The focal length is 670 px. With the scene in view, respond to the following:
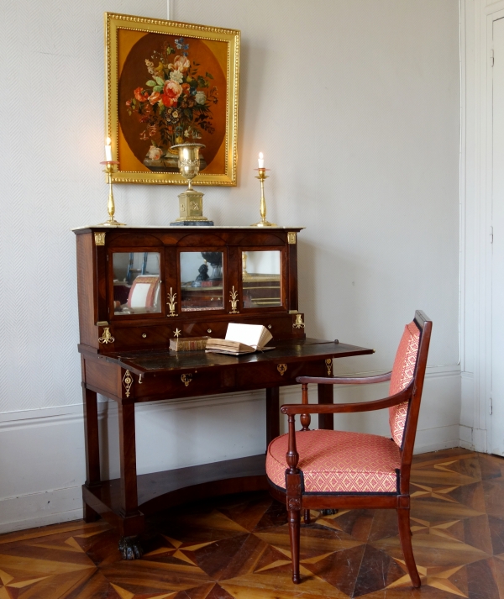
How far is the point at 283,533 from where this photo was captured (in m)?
3.36

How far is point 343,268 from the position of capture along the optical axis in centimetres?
440

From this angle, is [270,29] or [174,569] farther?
[270,29]

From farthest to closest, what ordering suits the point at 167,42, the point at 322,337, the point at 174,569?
the point at 322,337 → the point at 167,42 → the point at 174,569

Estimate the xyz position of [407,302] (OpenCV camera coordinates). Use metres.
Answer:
(1.09, 0.02, 4.67)

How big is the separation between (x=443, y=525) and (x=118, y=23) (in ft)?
10.2

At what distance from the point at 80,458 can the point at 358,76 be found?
116 inches

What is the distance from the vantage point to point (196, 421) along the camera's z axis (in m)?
3.93

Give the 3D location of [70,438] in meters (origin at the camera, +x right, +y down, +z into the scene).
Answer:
(-0.98, 0.75, 3.62)

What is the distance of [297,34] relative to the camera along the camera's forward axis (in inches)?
163

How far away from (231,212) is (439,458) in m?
2.22

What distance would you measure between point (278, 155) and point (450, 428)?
2.36 metres

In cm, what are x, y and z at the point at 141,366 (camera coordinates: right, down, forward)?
(-47, 29, 286)

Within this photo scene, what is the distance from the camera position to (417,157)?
4.65 meters

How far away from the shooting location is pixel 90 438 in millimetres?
3537

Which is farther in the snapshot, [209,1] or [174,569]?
[209,1]

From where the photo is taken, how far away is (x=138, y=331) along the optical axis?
3324 millimetres

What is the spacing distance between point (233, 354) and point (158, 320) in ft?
1.49

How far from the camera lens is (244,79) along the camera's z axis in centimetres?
399

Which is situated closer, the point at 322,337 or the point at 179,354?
the point at 179,354

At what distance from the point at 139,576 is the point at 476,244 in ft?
10.4

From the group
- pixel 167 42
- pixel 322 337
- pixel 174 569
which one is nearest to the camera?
pixel 174 569

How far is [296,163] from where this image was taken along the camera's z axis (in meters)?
4.20
